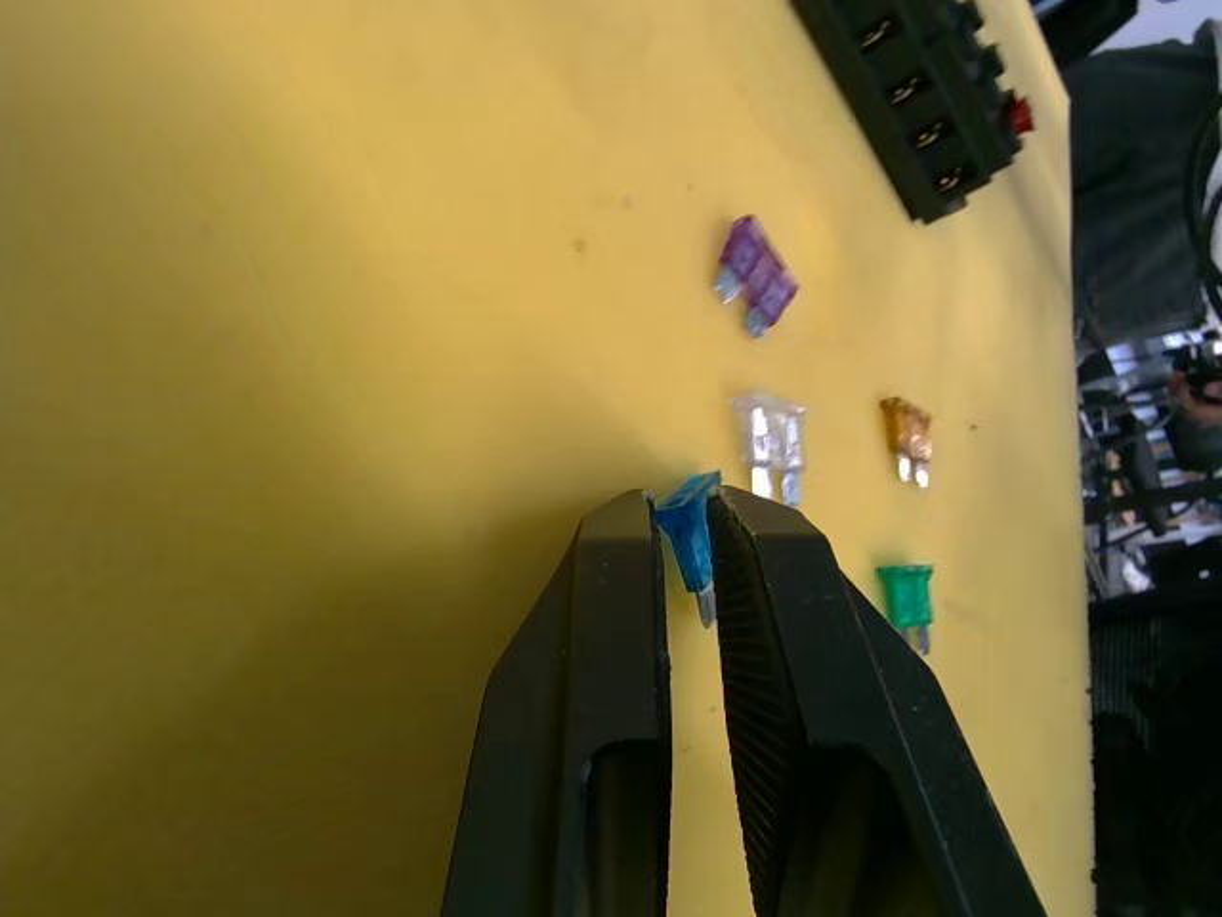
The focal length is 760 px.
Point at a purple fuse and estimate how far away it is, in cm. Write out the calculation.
Pixel: (753, 276)
Opposite edges: (728, 241), (776, 319)
Size in pixels = sqrt((776 - 728)**2 + (319 - 241)**2) = 92 px
True size ~ 1.8 cm
Depth = focal length * true size / size in pixels = 760 * 1.8 / 92 = 14.9 cm
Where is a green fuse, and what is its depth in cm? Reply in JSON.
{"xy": [905, 583], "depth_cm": 15.6}
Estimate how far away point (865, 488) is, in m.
0.163
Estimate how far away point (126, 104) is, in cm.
7.2
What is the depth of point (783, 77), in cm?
18.2
